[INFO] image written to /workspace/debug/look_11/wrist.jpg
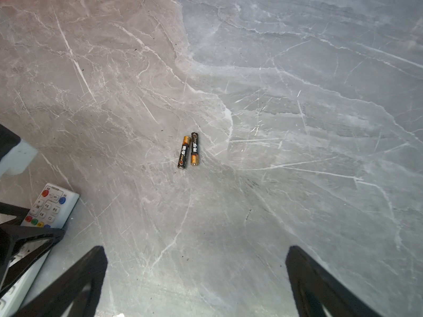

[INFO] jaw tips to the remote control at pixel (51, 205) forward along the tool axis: 12 cm.
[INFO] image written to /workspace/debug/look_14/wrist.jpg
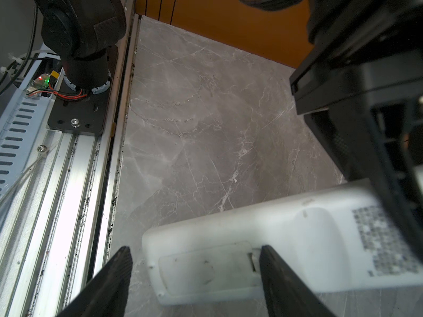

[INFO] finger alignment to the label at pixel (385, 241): 9 cm right / 2 cm up.
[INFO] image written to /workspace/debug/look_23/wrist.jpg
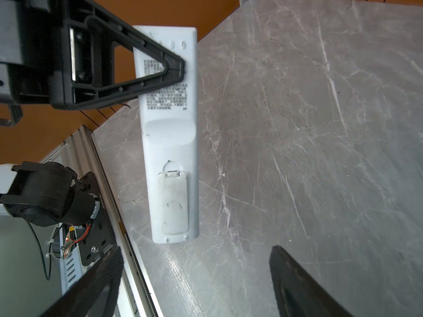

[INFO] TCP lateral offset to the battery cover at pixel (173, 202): 2 cm left.
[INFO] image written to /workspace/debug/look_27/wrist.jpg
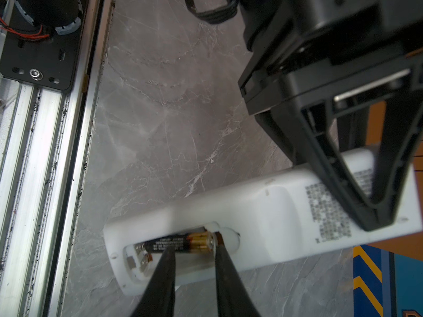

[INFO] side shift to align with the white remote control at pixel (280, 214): 5 cm right.
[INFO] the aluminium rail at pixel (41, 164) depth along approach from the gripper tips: 14 cm.
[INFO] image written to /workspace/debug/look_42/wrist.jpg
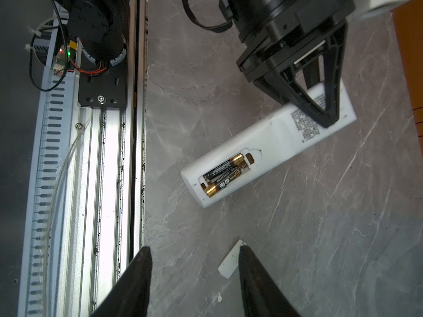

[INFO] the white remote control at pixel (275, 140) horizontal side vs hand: Right.
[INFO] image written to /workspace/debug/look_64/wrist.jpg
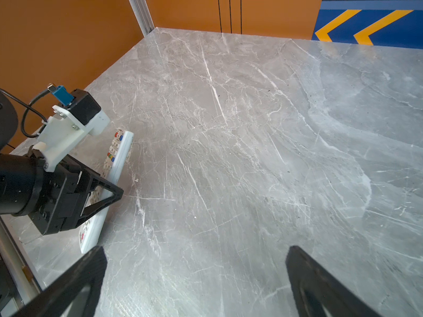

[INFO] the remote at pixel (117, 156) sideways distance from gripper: 12 cm left.
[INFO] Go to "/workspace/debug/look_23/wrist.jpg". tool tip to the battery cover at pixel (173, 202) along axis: 6 cm.
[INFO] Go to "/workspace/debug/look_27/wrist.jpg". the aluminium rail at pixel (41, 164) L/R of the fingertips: Left.
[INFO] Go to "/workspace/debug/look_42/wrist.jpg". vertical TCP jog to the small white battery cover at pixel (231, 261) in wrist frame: 20 cm down.
